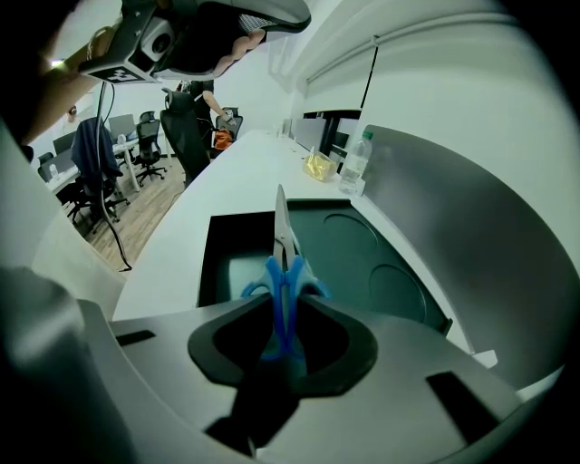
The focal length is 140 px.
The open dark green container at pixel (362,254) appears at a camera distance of 0.16m.
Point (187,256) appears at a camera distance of 0.19m.
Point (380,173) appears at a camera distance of 0.38m.
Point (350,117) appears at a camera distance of 1.18m.
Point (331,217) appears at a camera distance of 0.21m.
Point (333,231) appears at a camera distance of 0.18m.
